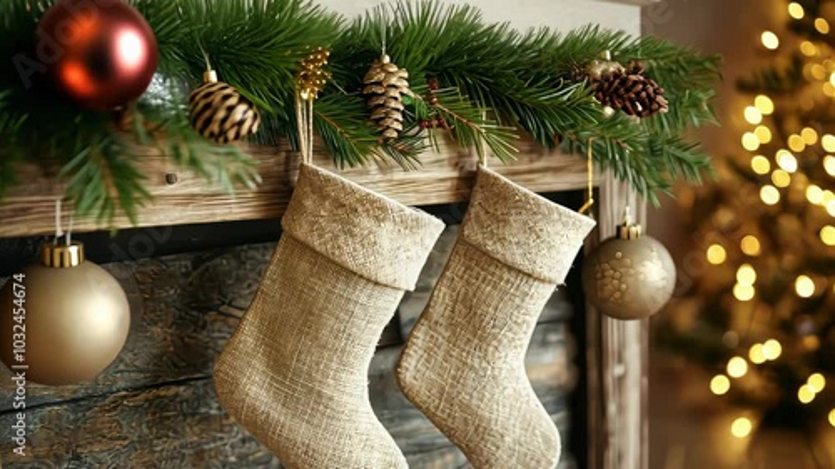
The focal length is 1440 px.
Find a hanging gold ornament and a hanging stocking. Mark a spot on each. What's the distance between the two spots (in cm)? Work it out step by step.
Hanging gold ornament: pixel (628, 274), depth ≈ 156.0 cm
Hanging stocking: pixel (324, 319), depth ≈ 135.1 cm
Offset in the image plane ≈ 31.8 cm
Depth offset = 156.0 − 135.1 = 20.9 cm
Total distance = √(offset in the image plane² + depth offset²) = √(31.8² + 20.9²) = 38.1 cm
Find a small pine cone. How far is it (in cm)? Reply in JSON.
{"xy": [386, 95], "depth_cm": 134.8}
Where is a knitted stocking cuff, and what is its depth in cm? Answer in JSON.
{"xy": [359, 227], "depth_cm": 133.6}
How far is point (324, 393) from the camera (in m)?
1.36
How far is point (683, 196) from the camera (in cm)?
204.9
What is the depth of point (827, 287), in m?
1.98
